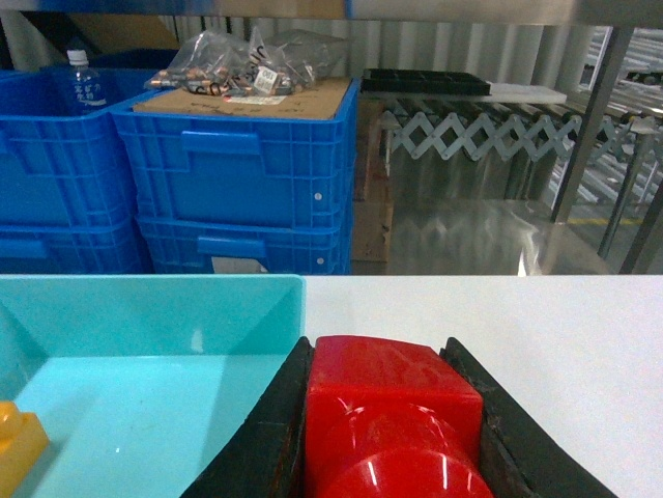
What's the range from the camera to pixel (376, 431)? approx. 6.9cm
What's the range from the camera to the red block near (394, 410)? approx. 7.4cm
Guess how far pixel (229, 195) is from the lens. approx. 60.4cm
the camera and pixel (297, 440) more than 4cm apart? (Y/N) Y
